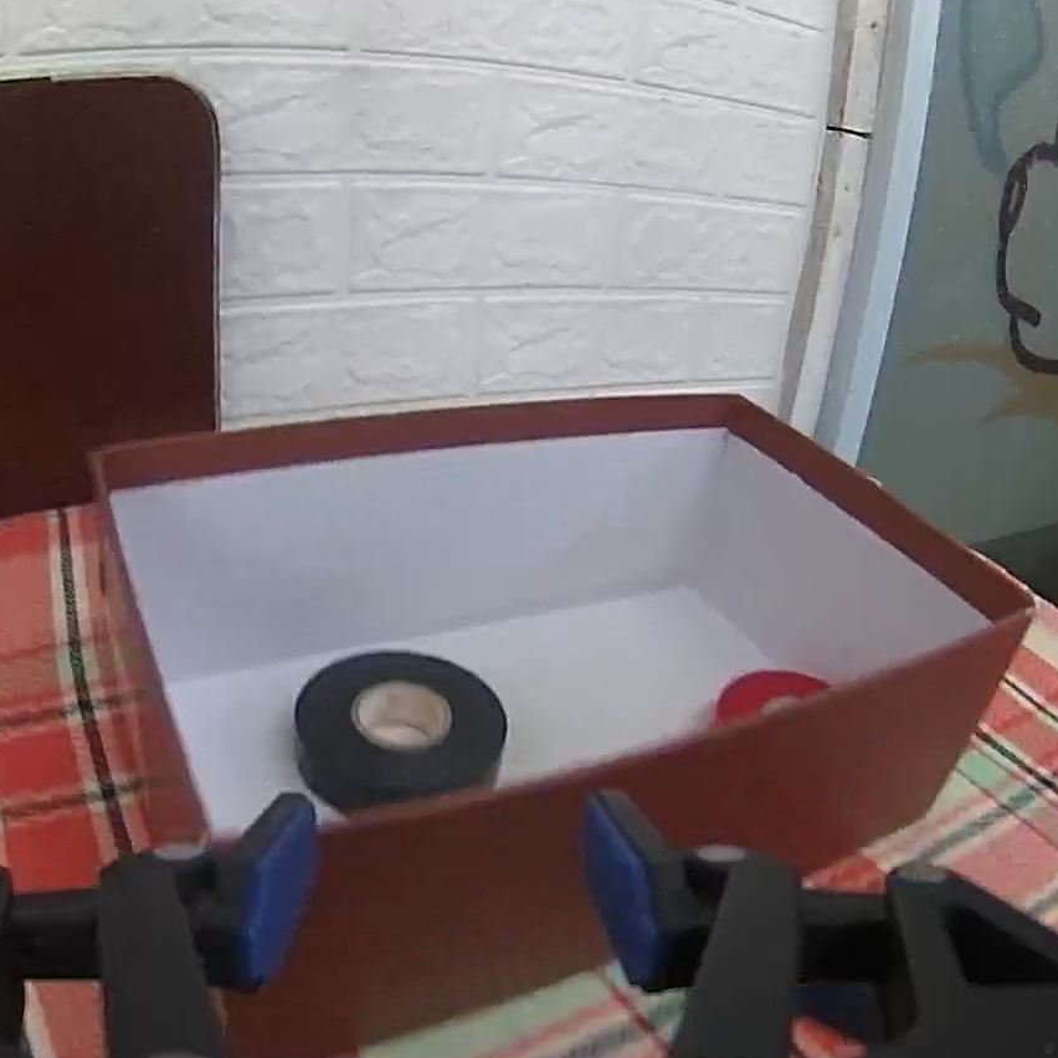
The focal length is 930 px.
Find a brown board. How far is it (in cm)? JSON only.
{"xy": [24, 234], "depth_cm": 41.4}
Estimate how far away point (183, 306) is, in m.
0.473
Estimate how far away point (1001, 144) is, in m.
0.689
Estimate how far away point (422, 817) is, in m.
0.179
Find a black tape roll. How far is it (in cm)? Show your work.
Position in the image: (390, 727)
Endpoints: (297, 742), (502, 706)
Apparent size = √((502 − 297)² + (742 − 706)²) = 208 px
Physical size ≈ 7.7 cm
Depth = focal length × physical size ÷ apparent size = 930 × 7.7 ÷ 208 = 34.4 cm
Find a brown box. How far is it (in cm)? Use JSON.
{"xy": [610, 559], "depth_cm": 42.3}
